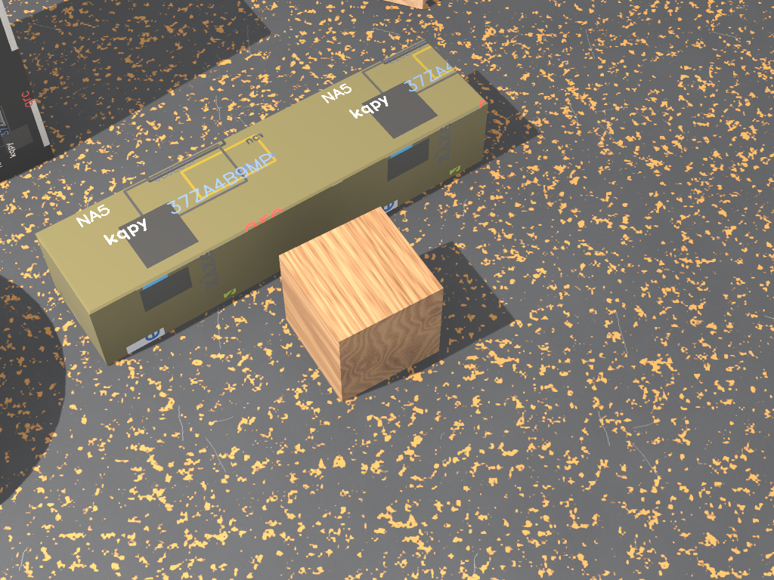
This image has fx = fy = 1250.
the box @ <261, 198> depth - 0.499 metres
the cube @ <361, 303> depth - 0.464 metres
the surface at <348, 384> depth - 0.483 metres
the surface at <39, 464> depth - 0.476 metres
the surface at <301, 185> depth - 0.503 metres
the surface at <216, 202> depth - 0.498 metres
